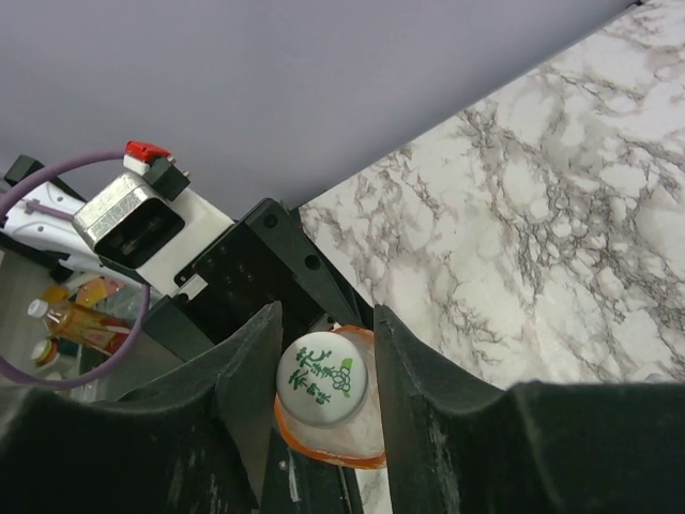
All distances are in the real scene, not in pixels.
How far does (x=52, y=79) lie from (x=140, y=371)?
20.70 inches

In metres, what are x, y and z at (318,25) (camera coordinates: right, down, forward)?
(-0.039, -0.338, 0.599)

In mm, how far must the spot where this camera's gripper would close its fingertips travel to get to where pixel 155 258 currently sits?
135

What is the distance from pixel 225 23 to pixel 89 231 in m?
0.482

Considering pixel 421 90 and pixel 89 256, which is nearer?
pixel 89 256

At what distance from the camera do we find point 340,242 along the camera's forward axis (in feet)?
2.342

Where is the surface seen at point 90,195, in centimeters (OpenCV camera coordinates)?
(-43.2, -10.9, 70.3)

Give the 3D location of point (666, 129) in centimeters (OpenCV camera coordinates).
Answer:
(41.0, -16.7, 53.0)

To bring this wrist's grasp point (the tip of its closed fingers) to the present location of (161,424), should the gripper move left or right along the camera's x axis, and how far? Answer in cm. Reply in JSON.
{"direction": "left", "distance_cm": 1.7}

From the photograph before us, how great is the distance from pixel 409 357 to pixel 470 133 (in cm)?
66.4

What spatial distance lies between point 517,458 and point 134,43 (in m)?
0.679

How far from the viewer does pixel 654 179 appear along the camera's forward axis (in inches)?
20.00

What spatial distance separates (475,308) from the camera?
54.3cm

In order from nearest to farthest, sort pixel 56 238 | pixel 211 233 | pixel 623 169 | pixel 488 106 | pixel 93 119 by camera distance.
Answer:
1. pixel 211 233
2. pixel 56 238
3. pixel 623 169
4. pixel 93 119
5. pixel 488 106

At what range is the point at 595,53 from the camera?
2.095 ft

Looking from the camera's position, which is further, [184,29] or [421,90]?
[421,90]

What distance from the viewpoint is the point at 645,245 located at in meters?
0.478

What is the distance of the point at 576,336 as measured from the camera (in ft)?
1.542

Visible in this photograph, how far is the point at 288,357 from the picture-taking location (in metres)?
0.133

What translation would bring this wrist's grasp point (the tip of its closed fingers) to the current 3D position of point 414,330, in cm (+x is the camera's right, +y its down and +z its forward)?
(10.0, 7.6, 42.2)

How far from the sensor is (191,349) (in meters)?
0.223

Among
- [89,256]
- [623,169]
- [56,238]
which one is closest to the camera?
[56,238]

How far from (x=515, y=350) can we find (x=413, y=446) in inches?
18.84

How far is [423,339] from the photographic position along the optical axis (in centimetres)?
56.0

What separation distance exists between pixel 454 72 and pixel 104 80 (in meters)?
0.541

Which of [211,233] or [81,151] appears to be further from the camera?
[81,151]

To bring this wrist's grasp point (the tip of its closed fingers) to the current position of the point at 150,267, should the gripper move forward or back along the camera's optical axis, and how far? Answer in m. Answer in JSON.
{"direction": "forward", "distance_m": 0.087}
